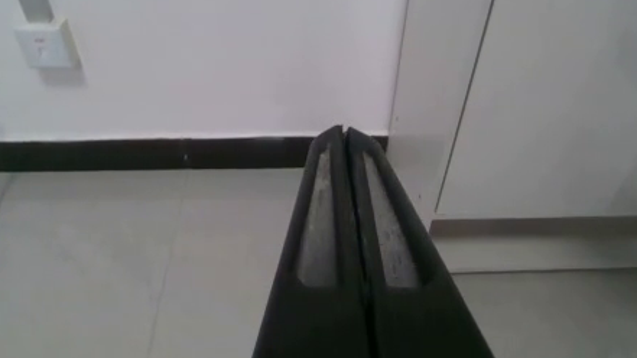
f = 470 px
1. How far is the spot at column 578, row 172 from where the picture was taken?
678 mm.
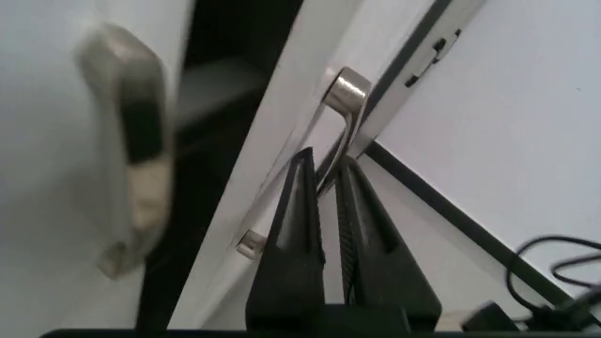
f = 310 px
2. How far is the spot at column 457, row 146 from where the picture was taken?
801 mm.
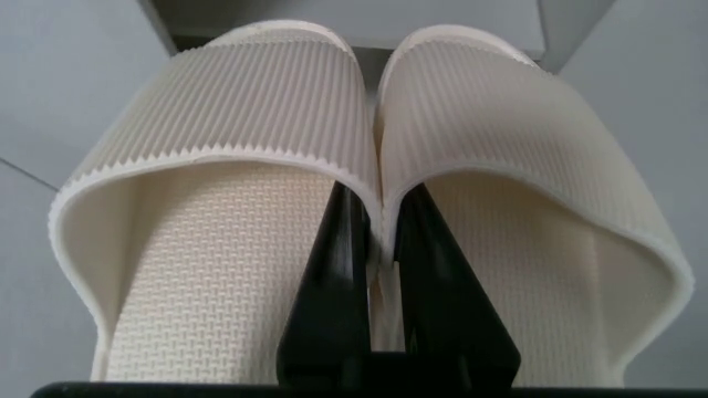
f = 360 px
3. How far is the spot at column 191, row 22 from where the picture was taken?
315 mm.
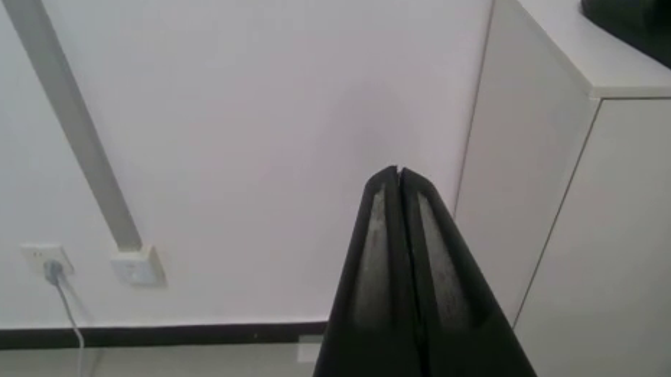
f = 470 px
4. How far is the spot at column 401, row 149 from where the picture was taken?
770 mm.
